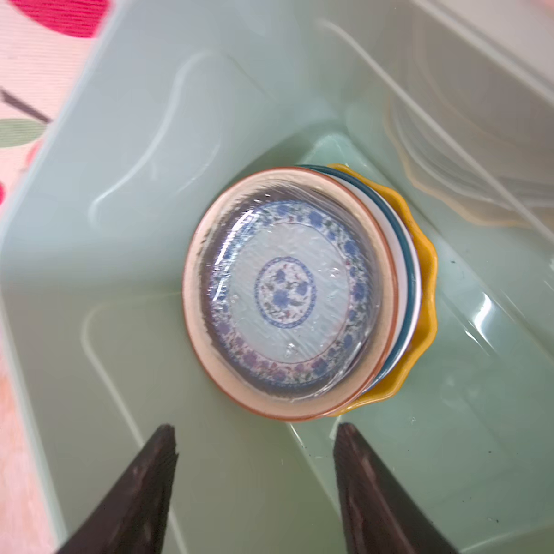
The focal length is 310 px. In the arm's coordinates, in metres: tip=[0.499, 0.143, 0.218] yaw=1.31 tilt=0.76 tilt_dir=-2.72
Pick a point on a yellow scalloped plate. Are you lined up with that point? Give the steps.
Yellow scalloped plate: pixel (386, 389)
Going straight down, the gripper lands at: (357, 359)
Error right in the picture ≈ 0.014 m
Error up in the picture ≈ -0.024 m
Picture right, in the arm's axes = (cos(yaw), sin(yaw)) = (cos(1.31), sin(1.31)) = (0.258, 0.966)
Picture up, in the arm's axes = (-sin(yaw), cos(yaw)) = (-0.966, 0.258)
Move = error right × picture right + error up × picture up = 0.014 × (0.258, 0.966) + (-0.024) × (-0.966, 0.258) = (0.027, 0.007) m
Goal = tip + move = (0.499, 0.143) + (0.027, 0.007) = (0.526, 0.150) m
Distance to move = √(0.027² + 0.007²) = 0.028 m
Lined up (within 0.02 m)? 0.028 ≥ 0.02, so no
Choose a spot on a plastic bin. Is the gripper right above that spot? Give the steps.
Plastic bin: pixel (531, 435)
Going straight down, the gripper lands at: (357, 359)
Error right in the picture ≈ 0.101 m
Error up in the picture ≈ -0.048 m
Picture right, in the arm's axes = (cos(yaw), sin(yaw)) = (cos(1.31), sin(1.31)) = (0.258, 0.966)
Picture up, in the arm's axes = (-sin(yaw), cos(yaw)) = (-0.966, 0.258)
Move = error right × picture right + error up × picture up = 0.101 × (0.258, 0.966) + (-0.048) × (-0.966, 0.258) = (0.072, 0.085) m
Goal = tip + move = (0.499, 0.143) + (0.072, 0.085) = (0.571, 0.228) m
Distance to move = √(0.072² + 0.085²) = 0.111 m
Lined up (within 0.02 m)? 0.111 ≥ 0.02, so no
